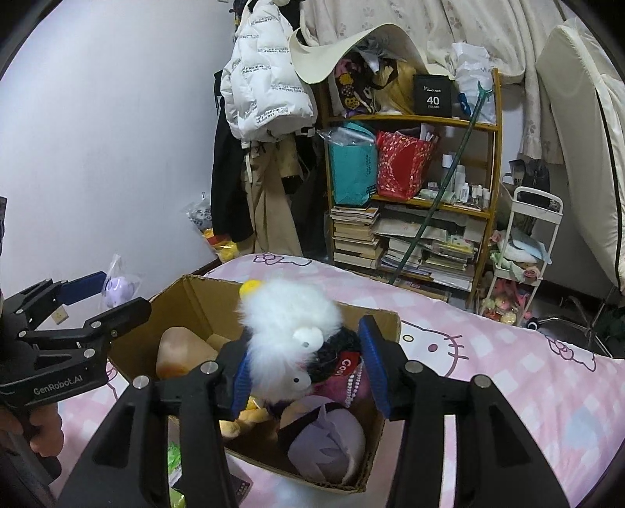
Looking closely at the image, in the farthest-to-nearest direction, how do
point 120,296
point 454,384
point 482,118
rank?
point 482,118 > point 120,296 > point 454,384

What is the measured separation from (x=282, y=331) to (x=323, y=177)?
110.9 cm

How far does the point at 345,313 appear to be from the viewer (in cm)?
20.4

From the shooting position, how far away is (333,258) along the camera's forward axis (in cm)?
113.4

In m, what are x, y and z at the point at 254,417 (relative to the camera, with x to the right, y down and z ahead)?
(-0.044, 0.123, 0.155)

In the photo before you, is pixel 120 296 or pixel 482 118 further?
pixel 482 118

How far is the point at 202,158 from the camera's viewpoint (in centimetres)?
103.5

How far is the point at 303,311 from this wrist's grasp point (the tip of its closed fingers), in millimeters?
32

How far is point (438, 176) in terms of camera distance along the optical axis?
0.87 metres

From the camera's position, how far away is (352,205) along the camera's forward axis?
0.96 m

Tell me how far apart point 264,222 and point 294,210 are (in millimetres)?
151

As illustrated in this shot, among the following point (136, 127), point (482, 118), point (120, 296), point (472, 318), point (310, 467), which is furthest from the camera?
point (136, 127)

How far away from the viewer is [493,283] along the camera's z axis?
0.64 m

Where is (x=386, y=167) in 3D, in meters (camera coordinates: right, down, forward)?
(0.280, -0.344, 0.826)

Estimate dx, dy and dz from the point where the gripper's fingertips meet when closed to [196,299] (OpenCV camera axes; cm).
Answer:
(-14.5, 1.4, 14.7)

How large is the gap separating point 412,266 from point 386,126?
1.912ft

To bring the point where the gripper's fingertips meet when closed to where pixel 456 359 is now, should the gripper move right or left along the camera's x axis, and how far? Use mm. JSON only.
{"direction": "right", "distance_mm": 183}

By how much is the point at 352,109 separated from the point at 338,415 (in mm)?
955

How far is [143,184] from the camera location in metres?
0.86

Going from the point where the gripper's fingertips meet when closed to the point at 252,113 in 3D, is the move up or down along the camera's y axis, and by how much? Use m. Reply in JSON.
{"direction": "up", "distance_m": 0.486}

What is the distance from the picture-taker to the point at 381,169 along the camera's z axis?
33.28 inches

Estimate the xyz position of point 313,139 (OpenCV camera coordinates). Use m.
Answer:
(0.013, -0.573, 1.051)

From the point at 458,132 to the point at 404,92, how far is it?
0.33 meters

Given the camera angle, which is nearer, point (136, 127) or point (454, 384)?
point (454, 384)

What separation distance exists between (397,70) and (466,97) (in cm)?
27.1

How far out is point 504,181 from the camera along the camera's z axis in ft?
2.23

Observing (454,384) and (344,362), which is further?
(344,362)
